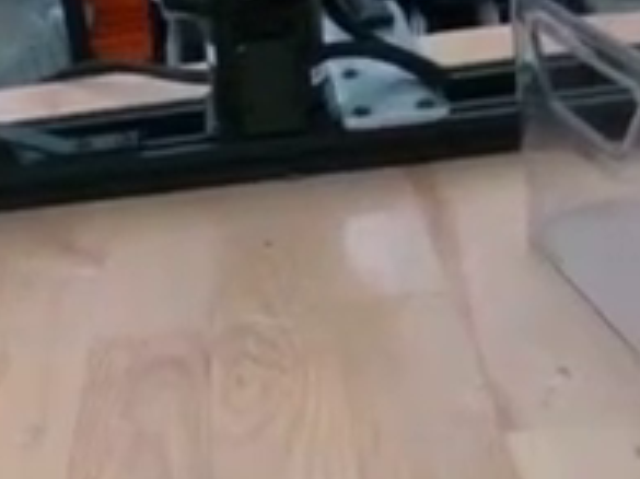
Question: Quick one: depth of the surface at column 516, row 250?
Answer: 44.4 centimeters

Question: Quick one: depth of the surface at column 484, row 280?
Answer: 42.4 centimeters

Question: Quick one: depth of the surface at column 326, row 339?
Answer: 39.4 centimeters

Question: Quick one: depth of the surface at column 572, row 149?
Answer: 39.8 centimeters

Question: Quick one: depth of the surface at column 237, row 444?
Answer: 34.3 centimeters

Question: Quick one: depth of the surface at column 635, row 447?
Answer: 33.1 centimeters

